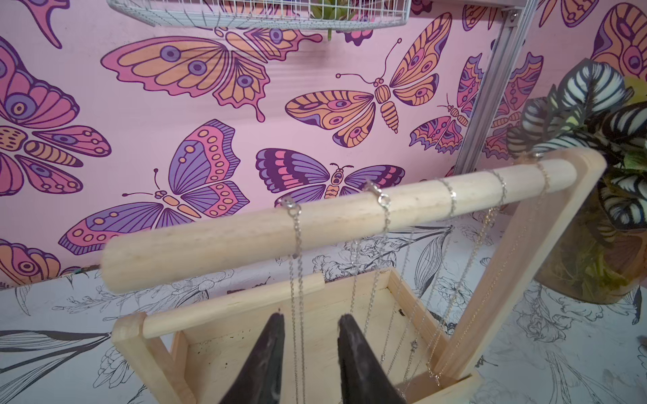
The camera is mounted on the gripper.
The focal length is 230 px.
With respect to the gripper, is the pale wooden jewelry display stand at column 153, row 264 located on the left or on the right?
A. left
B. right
A. left
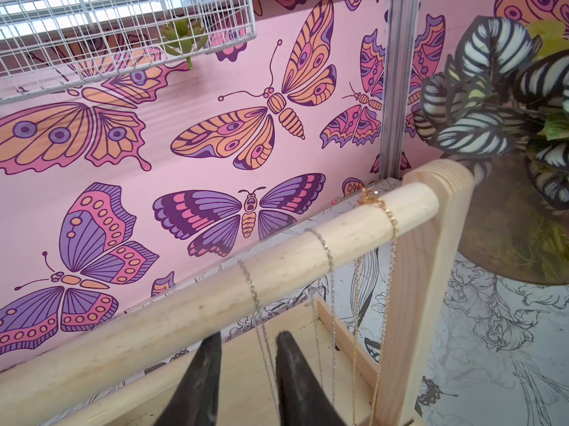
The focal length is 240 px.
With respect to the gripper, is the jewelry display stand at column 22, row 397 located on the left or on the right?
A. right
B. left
B. left
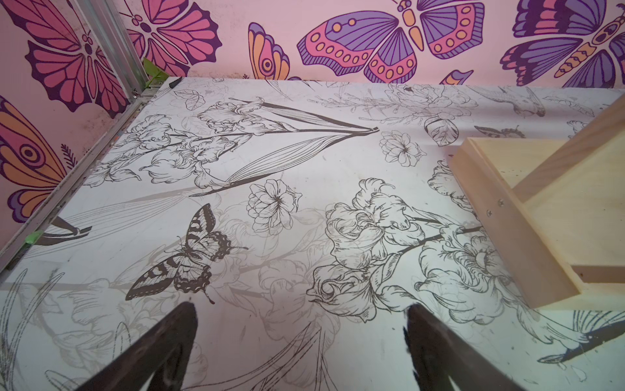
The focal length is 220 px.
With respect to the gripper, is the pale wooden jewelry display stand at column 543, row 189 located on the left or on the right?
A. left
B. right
B. right
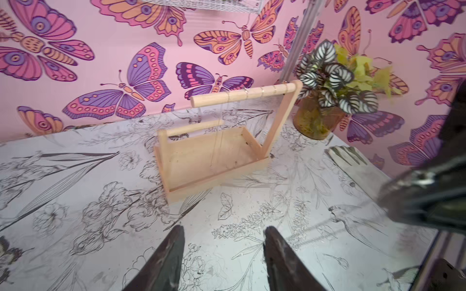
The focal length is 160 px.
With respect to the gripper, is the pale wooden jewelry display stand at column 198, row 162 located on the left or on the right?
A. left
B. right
A. left
